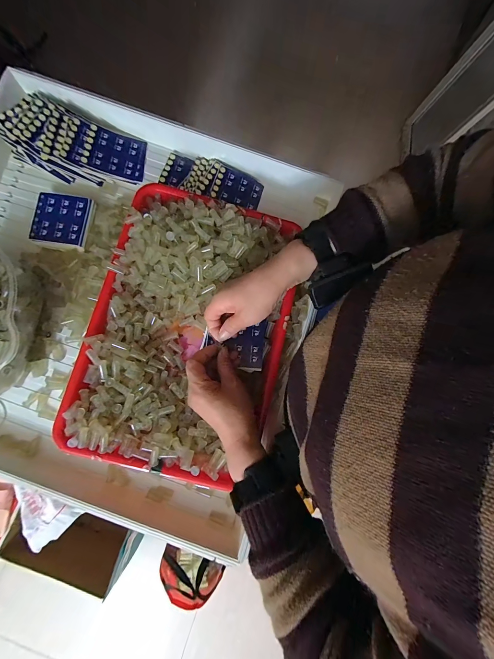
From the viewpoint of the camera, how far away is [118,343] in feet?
1.20

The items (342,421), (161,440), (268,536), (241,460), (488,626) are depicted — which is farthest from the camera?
(161,440)

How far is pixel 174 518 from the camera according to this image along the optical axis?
359mm

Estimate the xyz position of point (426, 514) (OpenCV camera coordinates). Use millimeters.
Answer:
(94, 97, 141)

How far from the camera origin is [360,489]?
0.564 ft

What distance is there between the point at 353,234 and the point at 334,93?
23.1 cm

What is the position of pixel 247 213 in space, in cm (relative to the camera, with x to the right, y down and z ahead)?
(0.1, -17.5, 40.5)

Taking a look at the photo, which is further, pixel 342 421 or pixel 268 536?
pixel 268 536

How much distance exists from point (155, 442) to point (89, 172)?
16.89 inches

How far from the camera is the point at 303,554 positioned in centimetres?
24.9

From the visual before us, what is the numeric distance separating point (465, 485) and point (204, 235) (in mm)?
370

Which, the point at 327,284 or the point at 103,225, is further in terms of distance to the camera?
the point at 103,225

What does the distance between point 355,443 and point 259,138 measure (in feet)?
1.55

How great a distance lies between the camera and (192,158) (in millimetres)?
472

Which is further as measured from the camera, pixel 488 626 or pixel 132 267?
pixel 132 267

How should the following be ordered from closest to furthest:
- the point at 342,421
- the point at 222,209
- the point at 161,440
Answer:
1. the point at 342,421
2. the point at 161,440
3. the point at 222,209

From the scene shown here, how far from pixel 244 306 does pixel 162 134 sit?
360 mm

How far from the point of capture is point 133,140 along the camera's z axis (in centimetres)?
45.4

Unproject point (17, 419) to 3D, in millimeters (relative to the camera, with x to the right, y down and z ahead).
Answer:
(-345, 136, 403)

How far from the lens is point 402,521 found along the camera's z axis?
149 millimetres

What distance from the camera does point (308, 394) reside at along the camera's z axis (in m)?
0.28

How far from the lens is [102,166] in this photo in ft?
1.43
